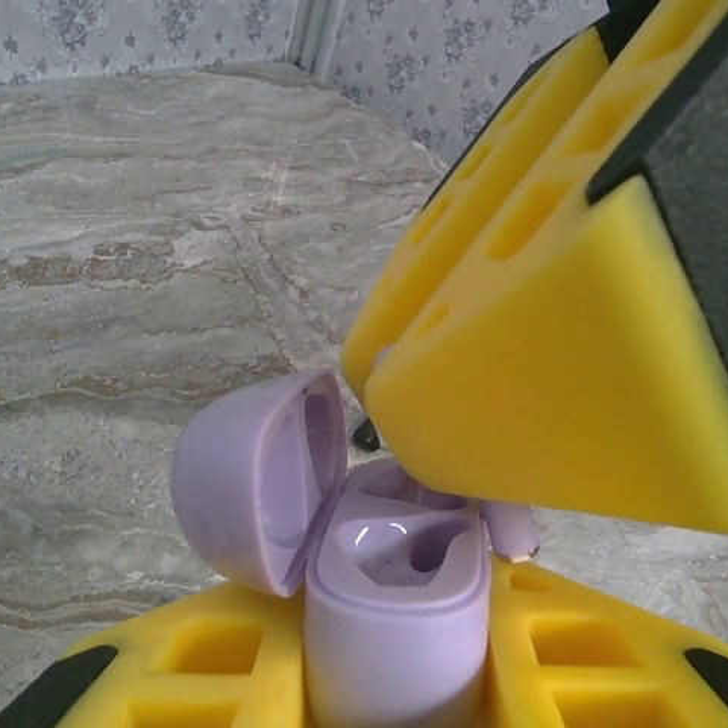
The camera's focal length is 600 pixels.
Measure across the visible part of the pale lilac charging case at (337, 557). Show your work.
True span ≈ 4.0 cm
Endpoints: (177, 444), (483, 661)
Span in pixels = √((483 − 177)² + (661 − 444)²) = 375 px
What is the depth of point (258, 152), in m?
0.530
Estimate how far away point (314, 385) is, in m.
0.083
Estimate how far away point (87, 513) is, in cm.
25.3
